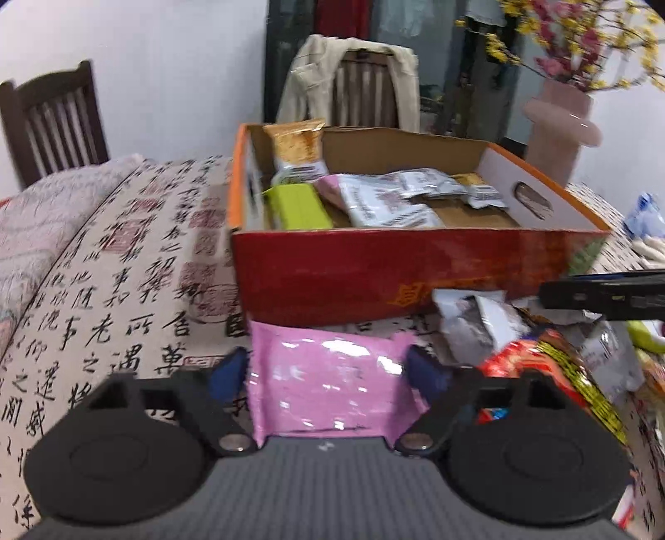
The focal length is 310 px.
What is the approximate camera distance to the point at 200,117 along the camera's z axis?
1.354 m

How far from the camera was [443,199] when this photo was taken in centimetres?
33.3

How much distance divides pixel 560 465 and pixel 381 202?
0.759 ft

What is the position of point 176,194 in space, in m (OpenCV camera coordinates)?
(-0.162, -0.087, 0.298)

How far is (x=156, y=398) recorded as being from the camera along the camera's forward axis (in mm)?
77

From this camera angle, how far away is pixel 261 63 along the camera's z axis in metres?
1.277

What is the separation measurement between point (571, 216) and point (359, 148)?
0.806ft

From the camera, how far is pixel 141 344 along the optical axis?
0.515 ft

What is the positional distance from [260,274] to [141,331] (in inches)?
3.59

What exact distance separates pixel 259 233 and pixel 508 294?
0.605 ft

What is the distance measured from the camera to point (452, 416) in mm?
68

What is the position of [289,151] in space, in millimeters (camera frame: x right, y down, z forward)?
(-38, -123, 291)

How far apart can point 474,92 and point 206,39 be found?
10.134 feet

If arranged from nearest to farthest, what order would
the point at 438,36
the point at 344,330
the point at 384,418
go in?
the point at 384,418, the point at 344,330, the point at 438,36

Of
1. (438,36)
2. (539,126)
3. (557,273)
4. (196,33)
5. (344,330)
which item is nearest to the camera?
(344,330)

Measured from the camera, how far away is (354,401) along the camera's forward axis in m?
0.122

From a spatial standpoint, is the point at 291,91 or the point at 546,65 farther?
the point at 291,91

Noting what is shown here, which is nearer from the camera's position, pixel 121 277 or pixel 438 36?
pixel 121 277

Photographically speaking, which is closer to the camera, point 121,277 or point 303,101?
point 121,277

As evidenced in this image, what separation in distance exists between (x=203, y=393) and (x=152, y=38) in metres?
1.698

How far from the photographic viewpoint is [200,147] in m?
1.460

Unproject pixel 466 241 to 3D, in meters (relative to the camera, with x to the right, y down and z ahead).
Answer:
(0.076, -0.018, 0.157)

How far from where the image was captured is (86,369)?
136mm
